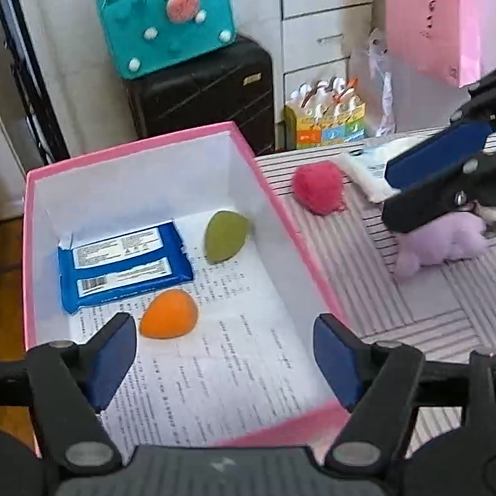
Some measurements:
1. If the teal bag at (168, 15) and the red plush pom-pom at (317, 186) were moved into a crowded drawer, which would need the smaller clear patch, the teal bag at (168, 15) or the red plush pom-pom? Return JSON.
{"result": "the red plush pom-pom"}
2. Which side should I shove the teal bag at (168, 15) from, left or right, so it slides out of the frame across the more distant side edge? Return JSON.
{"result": "left"}
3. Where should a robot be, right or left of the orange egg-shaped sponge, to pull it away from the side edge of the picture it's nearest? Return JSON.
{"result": "right"}
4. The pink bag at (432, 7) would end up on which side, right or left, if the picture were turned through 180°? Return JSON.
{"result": "left"}
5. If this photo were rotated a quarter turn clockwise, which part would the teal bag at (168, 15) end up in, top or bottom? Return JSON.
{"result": "top"}
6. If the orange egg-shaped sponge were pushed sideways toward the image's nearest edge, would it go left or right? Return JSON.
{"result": "left"}
